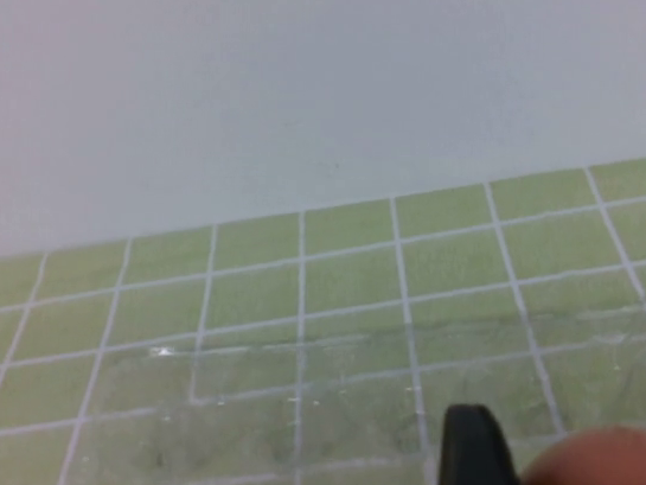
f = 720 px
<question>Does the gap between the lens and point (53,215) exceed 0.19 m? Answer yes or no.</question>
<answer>Yes</answer>
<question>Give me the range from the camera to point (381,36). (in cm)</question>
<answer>32.3 cm</answer>
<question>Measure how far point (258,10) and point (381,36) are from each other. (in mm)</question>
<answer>54 mm</answer>
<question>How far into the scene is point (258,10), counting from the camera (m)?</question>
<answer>0.316 m</answer>
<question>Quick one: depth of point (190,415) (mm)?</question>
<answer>299 mm</answer>
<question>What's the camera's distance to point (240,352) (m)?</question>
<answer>0.319 m</answer>
